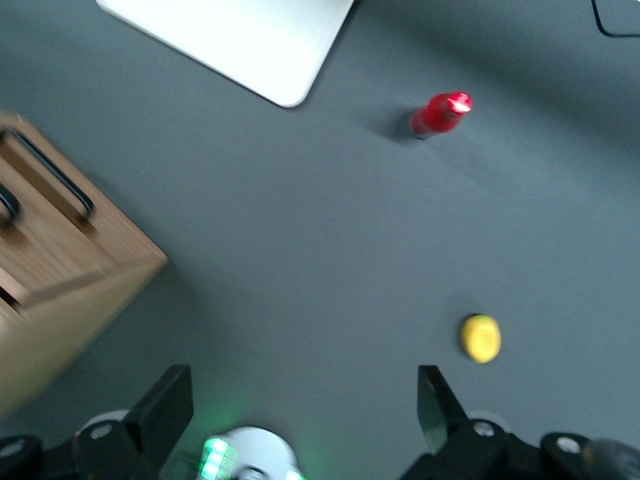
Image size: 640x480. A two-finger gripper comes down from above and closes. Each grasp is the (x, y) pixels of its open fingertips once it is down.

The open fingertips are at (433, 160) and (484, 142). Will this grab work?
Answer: No

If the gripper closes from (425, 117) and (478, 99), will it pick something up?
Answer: Yes

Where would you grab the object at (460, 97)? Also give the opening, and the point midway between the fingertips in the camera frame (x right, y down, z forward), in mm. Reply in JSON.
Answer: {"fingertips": [[437, 90], [459, 130]], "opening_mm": 58, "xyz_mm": [158, -166, 491]}

